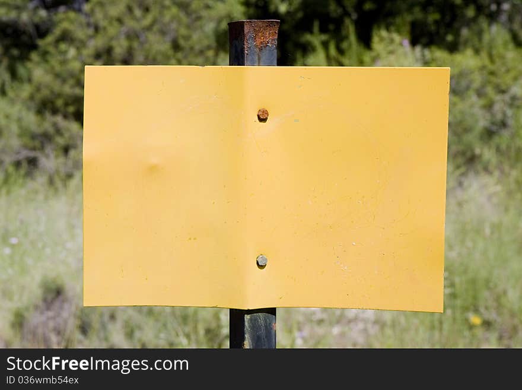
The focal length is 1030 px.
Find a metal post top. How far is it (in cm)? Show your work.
Pixel: (254, 21)
Endpoints: (228, 22), (280, 21)
Size in the image = √((280 − 228)² + (22 − 21)²) = 52 px
True size ≈ 6.2 cm
Distance = focal length × true size / size in the image = 1030 × 6.2 / 52 = 122.8 cm
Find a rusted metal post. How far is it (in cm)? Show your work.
Pixel: (252, 53)
Endpoints: (252, 345), (254, 20)
Size in the image = √((254 − 252)² + (345 − 20)²) = 325 px
True size ≈ 39.9 cm
Distance = focal length × true size / size in the image = 1030 × 39.9 / 325 = 126.5 cm
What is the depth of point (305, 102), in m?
1.197
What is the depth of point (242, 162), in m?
1.198
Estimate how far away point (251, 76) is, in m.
1.190
